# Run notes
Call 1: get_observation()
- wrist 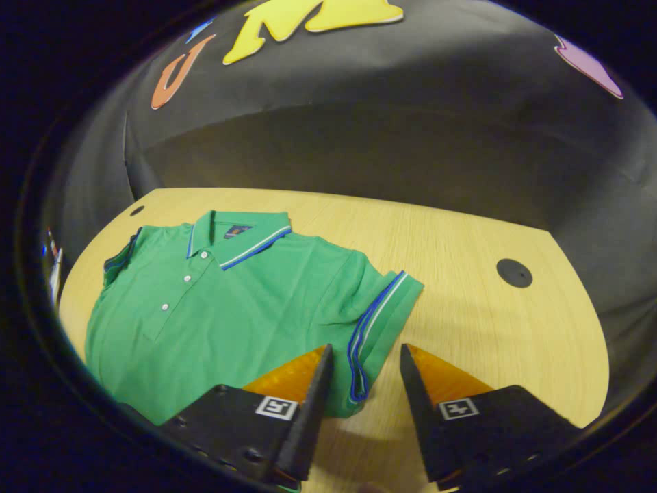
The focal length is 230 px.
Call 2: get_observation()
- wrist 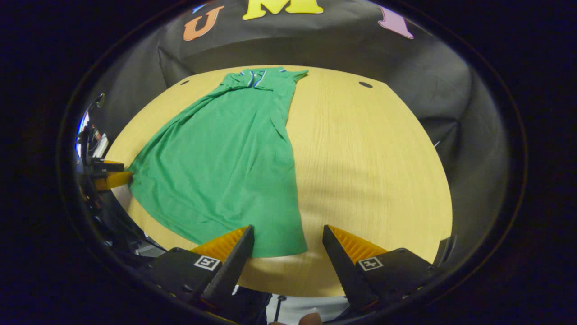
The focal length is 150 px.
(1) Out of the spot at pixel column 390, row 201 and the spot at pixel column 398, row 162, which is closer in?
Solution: The spot at pixel column 390, row 201.
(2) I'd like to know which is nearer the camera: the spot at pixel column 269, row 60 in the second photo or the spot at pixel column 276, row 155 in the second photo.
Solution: The spot at pixel column 276, row 155 in the second photo.
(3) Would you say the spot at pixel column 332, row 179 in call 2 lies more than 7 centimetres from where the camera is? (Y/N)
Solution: Y.
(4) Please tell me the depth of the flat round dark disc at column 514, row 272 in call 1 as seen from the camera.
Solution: ~18.1 centimetres.
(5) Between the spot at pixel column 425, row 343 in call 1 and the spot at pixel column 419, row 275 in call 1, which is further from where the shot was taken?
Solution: The spot at pixel column 419, row 275 in call 1.
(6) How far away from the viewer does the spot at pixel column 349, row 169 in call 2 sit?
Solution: ~18.7 centimetres.
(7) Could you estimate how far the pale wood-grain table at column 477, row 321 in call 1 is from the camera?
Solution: ~14.5 centimetres.
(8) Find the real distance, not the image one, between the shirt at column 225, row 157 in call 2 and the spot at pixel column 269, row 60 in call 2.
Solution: ~60.3 centimetres.
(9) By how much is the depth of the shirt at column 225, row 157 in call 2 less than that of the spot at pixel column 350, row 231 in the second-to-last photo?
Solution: 7.3 centimetres.
